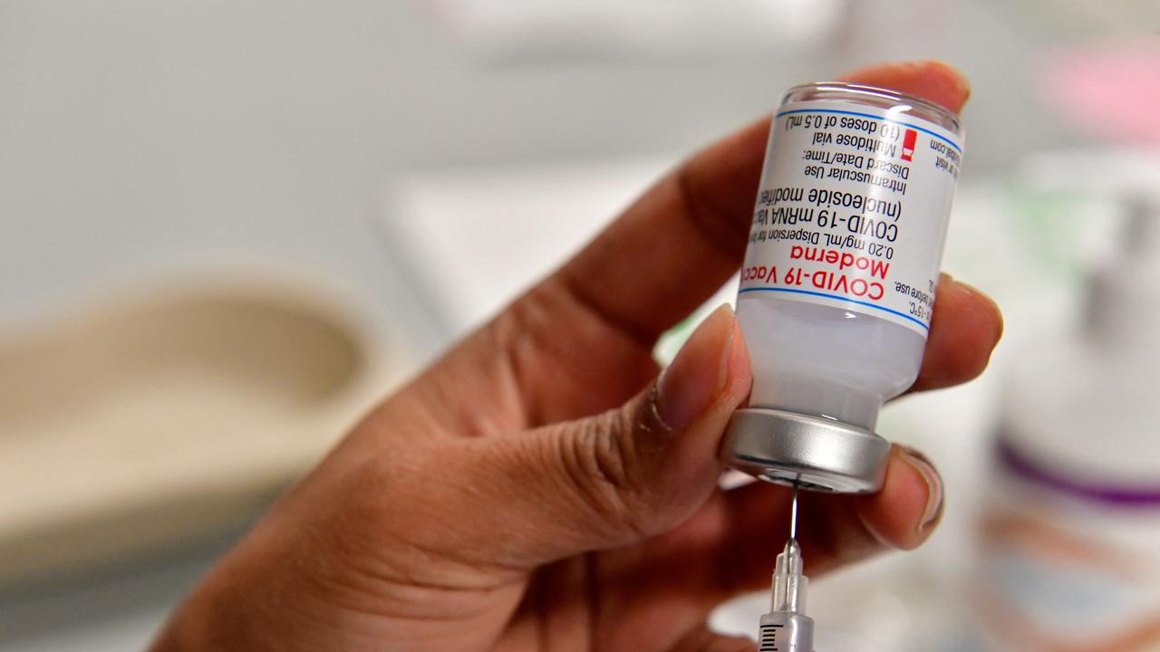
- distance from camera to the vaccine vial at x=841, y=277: 8 inches
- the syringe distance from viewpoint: 8 inches
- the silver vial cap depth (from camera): 8 inches
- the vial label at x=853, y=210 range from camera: 8 inches
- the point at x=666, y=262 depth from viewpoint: 10 inches
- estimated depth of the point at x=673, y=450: 8 inches
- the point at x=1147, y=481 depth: 9 inches
